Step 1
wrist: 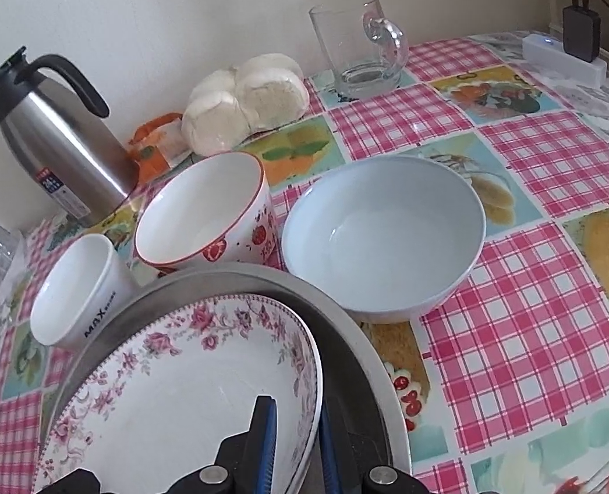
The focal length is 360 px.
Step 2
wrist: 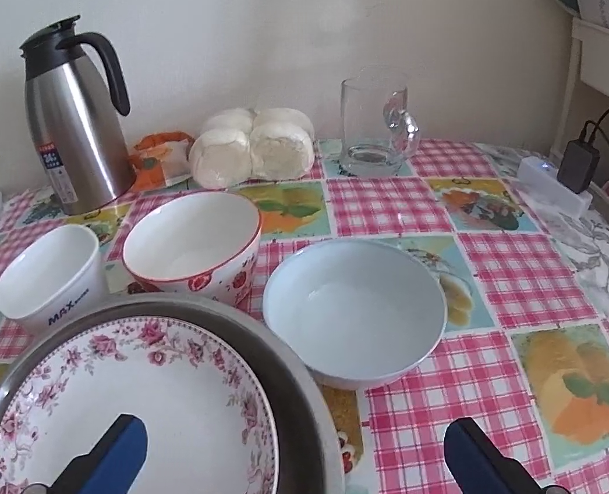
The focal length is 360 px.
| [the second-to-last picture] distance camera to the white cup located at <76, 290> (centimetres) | 31.2 |
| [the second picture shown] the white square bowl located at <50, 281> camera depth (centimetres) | 30.0 |
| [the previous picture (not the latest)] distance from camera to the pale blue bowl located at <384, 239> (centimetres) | 21.9 |
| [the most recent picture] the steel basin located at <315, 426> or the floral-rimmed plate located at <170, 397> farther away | floral-rimmed plate |
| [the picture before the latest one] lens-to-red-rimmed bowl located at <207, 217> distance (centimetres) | 30.6 |
